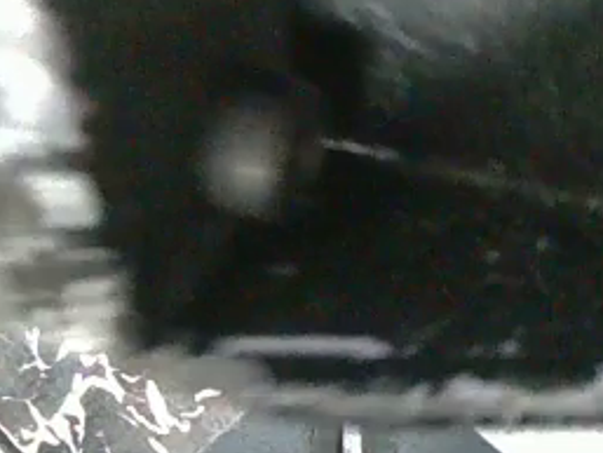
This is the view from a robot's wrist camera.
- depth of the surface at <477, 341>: 0.043m
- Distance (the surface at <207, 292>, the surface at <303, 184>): 0.007m
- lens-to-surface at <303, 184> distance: 0.047m
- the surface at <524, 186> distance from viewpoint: 0.047m
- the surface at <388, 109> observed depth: 0.046m
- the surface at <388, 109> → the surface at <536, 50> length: 0.008m
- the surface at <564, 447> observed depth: 0.169m
